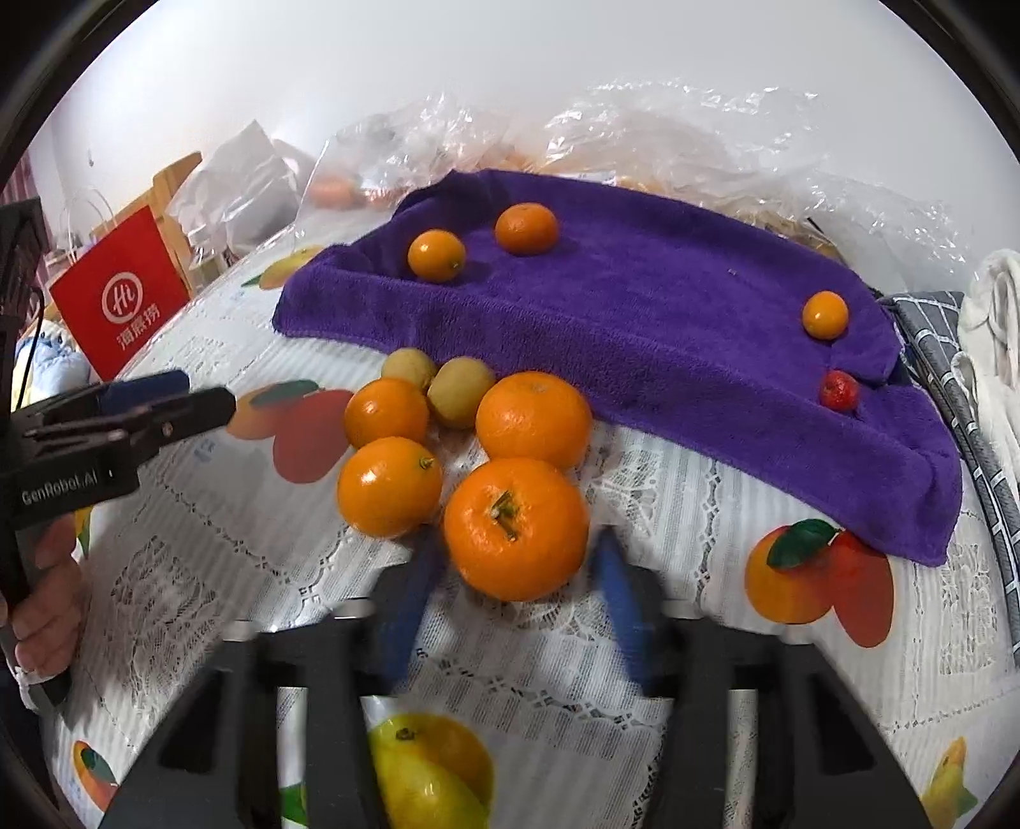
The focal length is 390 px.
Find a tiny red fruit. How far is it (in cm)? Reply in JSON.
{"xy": [841, 393], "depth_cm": 14.6}
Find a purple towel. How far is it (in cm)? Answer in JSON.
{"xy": [667, 309], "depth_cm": 20.4}
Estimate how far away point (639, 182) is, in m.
0.27
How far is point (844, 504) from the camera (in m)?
0.12
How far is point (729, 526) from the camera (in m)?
0.13
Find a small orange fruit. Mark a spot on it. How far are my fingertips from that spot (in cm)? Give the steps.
Where the fingertips would meet: at (520, 543), depth ~ 12.9 cm
Small orange fruit: at (515, 522), depth ~ 9.7 cm
Ahead = object depth - fingertip depth = 9.7 - 12.9 = -3.2 cm
Right of the fingertips ~ -0.2 cm
Down from the fingertips ~ -1.5 cm
Total distance = sqrt(ahead**2 + right**2 + down**2) = sqrt((-3.2)**2 + (-0.2)**2 + (-1.5)**2) = 3.5 cm
